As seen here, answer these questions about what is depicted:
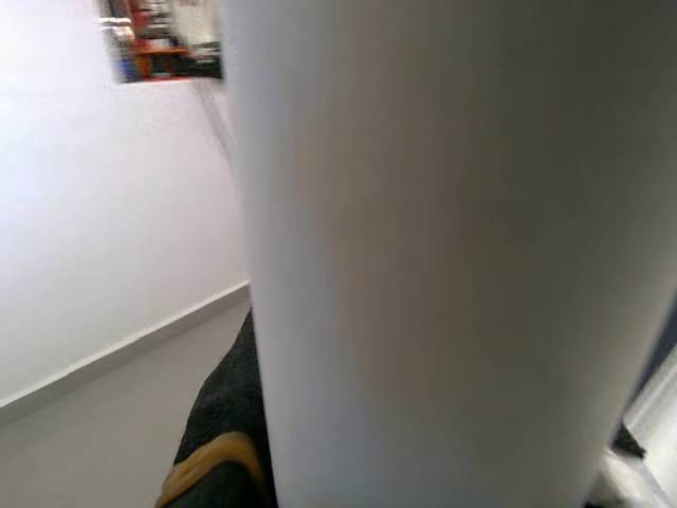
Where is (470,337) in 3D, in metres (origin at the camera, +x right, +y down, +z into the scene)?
(0.022, 0.015, 0.074)

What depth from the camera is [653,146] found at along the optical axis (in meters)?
0.067

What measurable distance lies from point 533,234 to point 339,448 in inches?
1.77

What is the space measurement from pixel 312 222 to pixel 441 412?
41 mm

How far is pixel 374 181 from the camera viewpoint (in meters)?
0.069

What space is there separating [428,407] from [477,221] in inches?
1.16

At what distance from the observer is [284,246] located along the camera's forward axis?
0.079 metres

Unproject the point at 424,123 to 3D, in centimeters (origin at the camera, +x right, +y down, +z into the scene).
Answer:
(1.3, -1.9, 6.6)

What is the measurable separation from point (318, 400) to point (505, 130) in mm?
49

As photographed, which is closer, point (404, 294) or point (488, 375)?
point (404, 294)

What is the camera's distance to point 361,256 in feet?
0.240

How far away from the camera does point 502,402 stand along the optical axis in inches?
3.22

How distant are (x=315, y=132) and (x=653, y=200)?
2.21 inches

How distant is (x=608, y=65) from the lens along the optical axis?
6.4cm

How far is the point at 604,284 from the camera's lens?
0.238 ft

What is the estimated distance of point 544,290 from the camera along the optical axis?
7.1 centimetres

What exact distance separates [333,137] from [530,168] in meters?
0.031

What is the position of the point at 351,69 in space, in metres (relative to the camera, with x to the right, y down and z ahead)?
(0.002, -0.028, 0.067)

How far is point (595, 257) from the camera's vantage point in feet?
0.233
